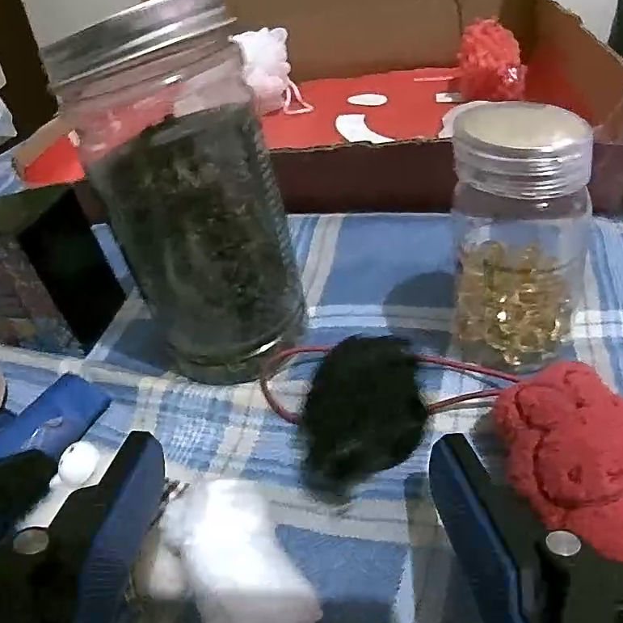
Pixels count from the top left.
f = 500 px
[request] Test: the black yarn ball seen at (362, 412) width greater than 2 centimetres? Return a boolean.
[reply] true
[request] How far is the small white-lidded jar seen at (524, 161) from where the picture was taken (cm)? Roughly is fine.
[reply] roughly 11 centimetres
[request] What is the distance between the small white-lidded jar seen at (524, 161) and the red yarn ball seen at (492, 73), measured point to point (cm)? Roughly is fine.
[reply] roughly 25 centimetres
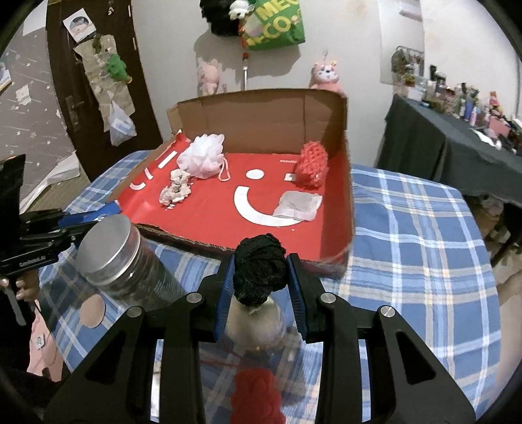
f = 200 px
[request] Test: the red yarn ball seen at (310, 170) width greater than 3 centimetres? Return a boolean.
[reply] true
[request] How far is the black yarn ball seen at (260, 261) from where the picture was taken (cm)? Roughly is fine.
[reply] roughly 11 centimetres
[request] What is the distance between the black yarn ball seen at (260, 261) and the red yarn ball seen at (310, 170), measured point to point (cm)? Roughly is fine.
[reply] roughly 22 centimetres
